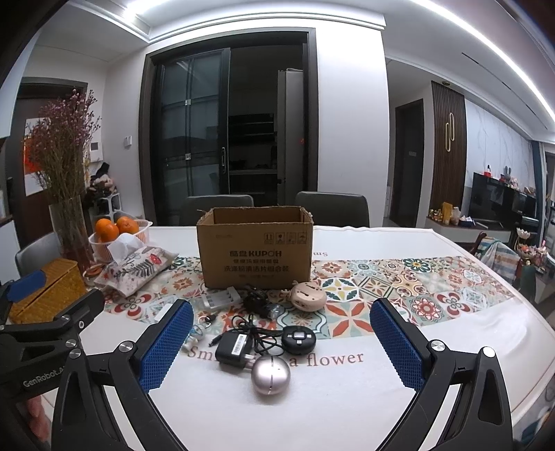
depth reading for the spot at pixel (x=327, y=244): 686 mm
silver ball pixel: (x=271, y=375)
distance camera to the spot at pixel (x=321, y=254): 623 mm
